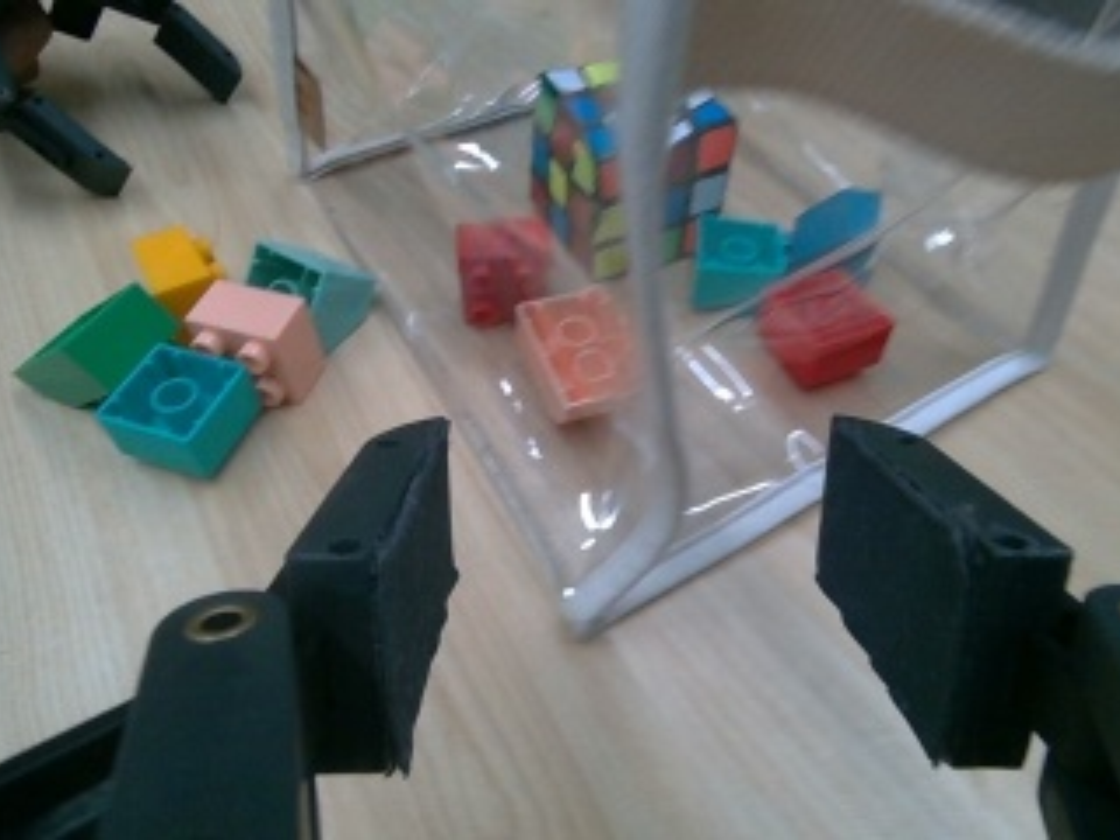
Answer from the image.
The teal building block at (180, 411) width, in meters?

0.038 meters

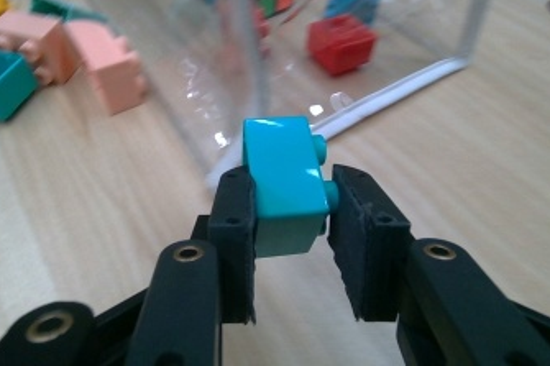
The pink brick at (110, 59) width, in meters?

0.025 meters

